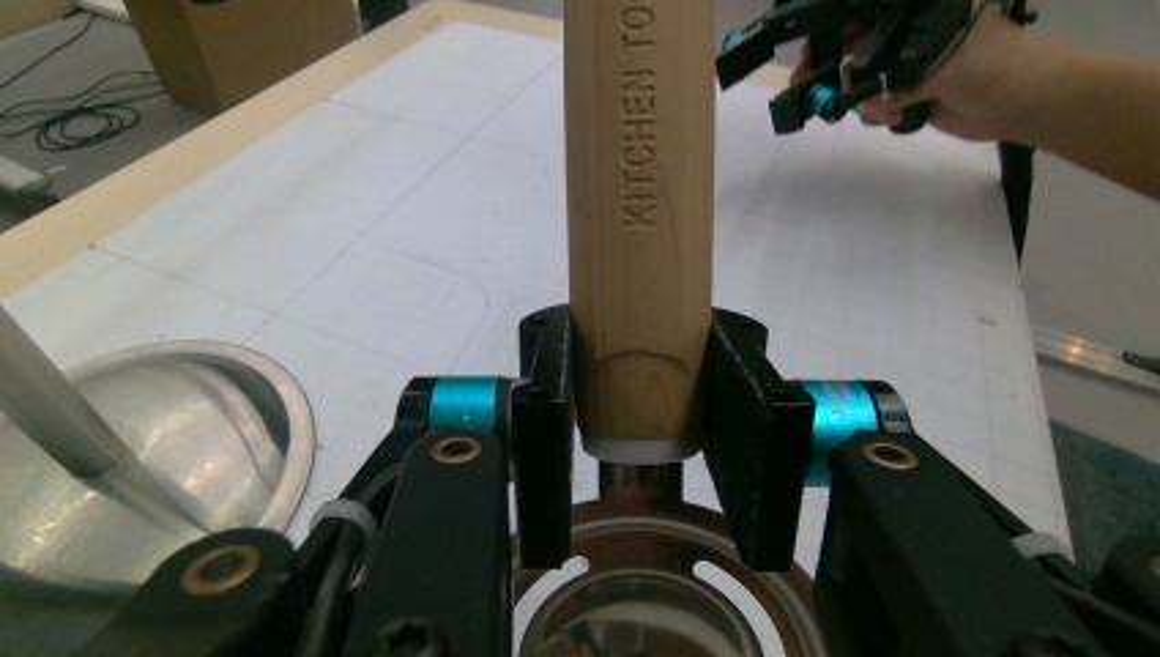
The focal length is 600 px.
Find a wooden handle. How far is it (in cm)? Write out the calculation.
Position in the image: (638, 42)
Endpoints: (571, 232), (710, 229)
Size in the image = sqrt((710 - 571)**2 + (232 - 229)**2) = 139 px
Physical size ~ 2.0 cm
Distance = focal length * physical size / size in the image = 600 * 2.0 / 139 = 8.6 cm
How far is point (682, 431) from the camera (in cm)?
8.3
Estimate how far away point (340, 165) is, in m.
0.402
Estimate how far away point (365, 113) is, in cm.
45.4
